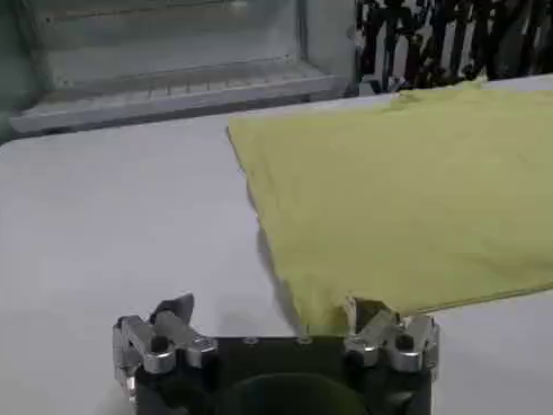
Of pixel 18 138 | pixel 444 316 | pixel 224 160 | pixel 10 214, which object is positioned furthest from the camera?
pixel 18 138

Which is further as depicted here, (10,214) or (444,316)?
(10,214)

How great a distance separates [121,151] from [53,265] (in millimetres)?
251

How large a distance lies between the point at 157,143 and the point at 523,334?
461mm

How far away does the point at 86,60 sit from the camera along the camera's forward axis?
1225mm

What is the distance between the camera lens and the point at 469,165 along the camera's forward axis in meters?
0.395

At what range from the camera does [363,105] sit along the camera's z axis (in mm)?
615

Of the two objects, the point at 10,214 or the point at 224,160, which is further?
the point at 224,160

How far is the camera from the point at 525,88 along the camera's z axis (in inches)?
25.42

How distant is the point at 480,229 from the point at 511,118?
11.30 inches

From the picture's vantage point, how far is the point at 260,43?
1.344m

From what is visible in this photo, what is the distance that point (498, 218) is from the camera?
0.308 meters

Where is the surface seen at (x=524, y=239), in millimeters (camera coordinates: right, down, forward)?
(179, 23, 282)

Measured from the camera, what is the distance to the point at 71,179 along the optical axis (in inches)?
16.87

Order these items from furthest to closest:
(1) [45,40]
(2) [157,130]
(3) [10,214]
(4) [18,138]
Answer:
(1) [45,40]
(4) [18,138]
(2) [157,130]
(3) [10,214]

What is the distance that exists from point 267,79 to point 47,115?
24.84 inches

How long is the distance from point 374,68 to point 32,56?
44.92 inches

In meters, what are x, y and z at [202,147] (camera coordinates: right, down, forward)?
(-0.101, -0.081, 0.495)

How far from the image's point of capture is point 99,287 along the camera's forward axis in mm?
262

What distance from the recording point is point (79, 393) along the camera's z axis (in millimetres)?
188

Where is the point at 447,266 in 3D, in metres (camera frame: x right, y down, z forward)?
(0.115, 0.040, 0.260)

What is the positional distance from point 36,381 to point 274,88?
965 mm

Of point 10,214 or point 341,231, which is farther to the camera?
point 10,214
